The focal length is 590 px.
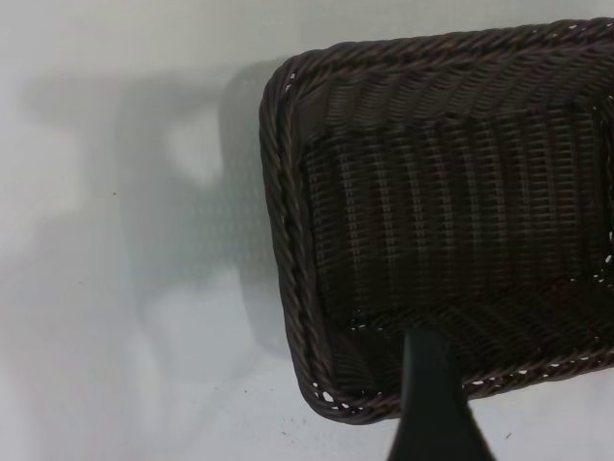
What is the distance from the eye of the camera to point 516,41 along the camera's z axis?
325 mm

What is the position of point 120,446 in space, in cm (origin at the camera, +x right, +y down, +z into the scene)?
(-12.3, 14.3, 39.6)

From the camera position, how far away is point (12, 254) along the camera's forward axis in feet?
1.21

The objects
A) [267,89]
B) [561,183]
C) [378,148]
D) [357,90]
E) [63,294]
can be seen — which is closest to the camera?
[267,89]

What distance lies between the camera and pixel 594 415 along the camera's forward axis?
0.49 metres

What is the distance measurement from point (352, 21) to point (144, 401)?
293mm

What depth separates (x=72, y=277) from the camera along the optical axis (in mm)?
378

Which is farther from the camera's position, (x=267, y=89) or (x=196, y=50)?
(x=196, y=50)

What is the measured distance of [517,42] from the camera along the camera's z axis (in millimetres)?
325

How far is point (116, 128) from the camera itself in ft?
1.24

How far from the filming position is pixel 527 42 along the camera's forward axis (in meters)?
0.33

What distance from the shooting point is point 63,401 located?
0.38 meters

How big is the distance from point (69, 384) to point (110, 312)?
5.2cm

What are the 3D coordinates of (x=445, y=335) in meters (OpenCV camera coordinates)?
(0.091, 0.069, 0.388)

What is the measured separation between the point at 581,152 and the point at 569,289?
0.336 feet

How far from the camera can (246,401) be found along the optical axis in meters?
0.41

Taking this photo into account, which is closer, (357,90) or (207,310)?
(357,90)

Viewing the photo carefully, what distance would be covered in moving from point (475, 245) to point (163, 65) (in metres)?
0.25

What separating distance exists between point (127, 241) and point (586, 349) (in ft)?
0.98

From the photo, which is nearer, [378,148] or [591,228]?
[378,148]

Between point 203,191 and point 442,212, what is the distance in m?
0.17

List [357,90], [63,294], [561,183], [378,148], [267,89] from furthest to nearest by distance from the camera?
[561,183] → [378,148] → [63,294] → [357,90] → [267,89]

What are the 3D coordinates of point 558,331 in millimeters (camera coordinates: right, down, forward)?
(163, 66, 387)
